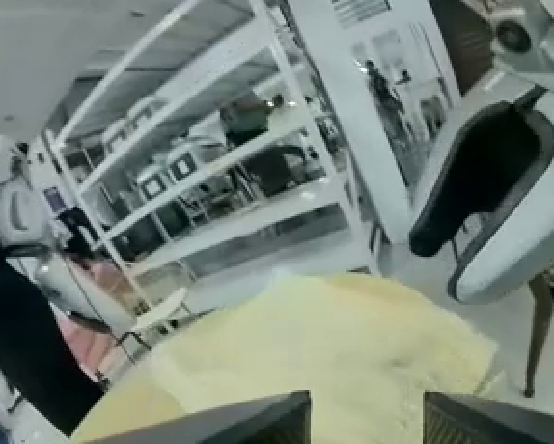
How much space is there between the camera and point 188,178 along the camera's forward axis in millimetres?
1854

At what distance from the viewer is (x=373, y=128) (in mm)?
1778

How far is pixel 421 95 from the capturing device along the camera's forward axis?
3453 mm

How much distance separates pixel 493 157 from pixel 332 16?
195.9cm

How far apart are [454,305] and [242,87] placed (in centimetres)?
192.7

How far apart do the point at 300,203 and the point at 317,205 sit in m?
0.109

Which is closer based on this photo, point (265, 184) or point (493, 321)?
point (493, 321)

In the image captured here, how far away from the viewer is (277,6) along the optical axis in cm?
177.3

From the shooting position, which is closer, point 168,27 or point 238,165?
point 168,27

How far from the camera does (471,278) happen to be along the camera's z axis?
9.9 cm

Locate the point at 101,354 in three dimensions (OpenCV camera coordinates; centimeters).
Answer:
(-146.7, 100.6, 217.1)

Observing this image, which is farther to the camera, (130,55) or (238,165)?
(238,165)

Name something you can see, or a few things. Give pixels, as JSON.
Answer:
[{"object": "pants", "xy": [327, 344]}]

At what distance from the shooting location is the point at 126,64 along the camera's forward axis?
5.595 ft

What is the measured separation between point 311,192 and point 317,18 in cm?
109.1

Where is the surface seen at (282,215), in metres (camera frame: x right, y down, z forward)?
(0.031, -0.039, 1.678)

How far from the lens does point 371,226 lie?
6.765 feet

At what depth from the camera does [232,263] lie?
9.303 feet
